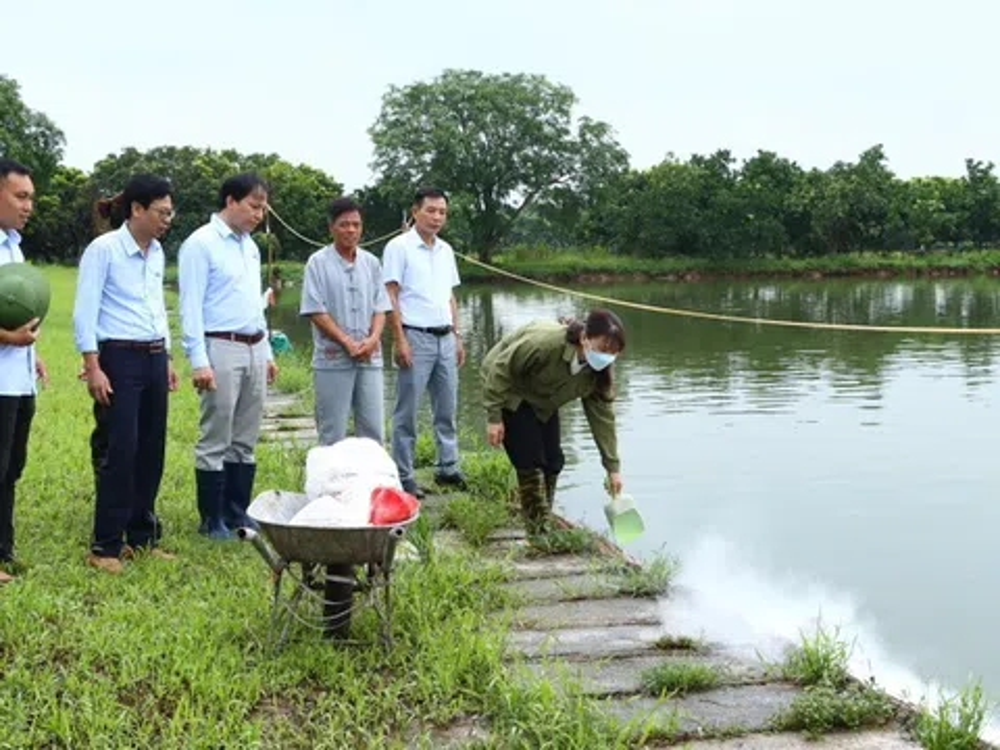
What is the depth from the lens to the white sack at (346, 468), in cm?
387.3
